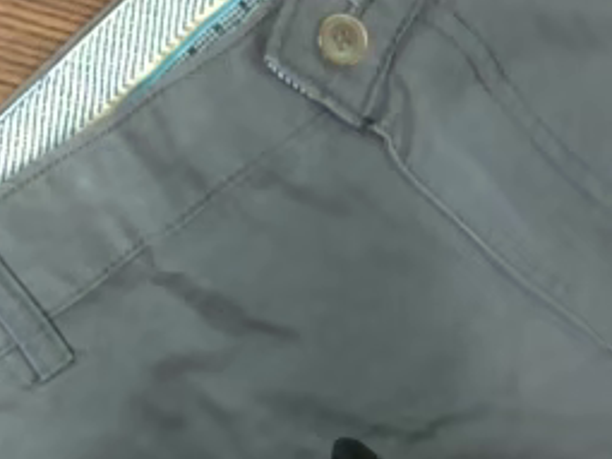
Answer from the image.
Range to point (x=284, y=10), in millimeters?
Estimated at 226 millimeters.
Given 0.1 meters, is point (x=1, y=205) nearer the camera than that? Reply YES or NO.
NO.
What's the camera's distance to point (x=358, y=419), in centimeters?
Around 27 centimeters.
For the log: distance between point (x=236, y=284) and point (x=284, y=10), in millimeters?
Approximately 82 millimeters.
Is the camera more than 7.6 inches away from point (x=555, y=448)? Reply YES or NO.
YES.
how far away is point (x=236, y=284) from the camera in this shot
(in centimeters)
I'd say 24 centimeters.
